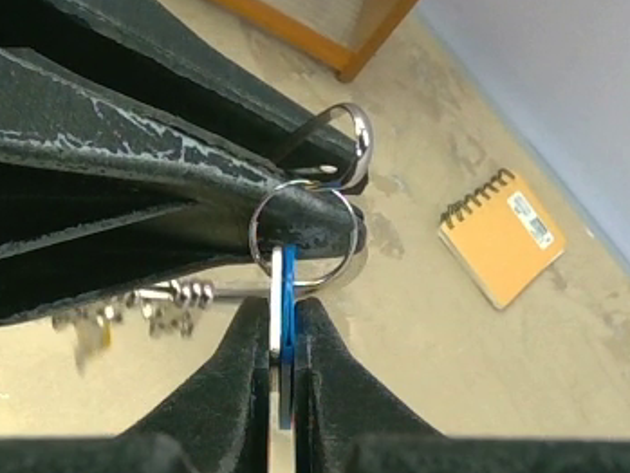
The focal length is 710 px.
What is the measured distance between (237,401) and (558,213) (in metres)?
0.585

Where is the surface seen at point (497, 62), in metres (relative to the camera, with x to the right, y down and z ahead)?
(0.167, -0.160, 0.657)

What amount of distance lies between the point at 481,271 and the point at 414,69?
7.49 inches

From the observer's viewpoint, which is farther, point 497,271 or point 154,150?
point 497,271

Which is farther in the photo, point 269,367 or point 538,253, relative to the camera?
point 538,253

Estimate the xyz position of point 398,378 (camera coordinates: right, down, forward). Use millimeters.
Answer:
(57, 98, 495)

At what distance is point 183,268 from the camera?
5.44 inches

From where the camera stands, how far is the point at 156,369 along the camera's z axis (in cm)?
42.6

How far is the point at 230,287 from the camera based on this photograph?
45.8 cm

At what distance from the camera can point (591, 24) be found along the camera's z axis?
1.918ft

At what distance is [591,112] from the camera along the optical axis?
2.042ft

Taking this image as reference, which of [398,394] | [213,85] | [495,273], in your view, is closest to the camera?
[213,85]

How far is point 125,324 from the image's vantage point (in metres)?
0.428

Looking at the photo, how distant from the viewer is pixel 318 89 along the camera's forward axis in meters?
0.565

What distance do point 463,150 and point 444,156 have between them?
2.1 cm

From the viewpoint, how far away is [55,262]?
0.450ft

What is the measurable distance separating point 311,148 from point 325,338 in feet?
0.111
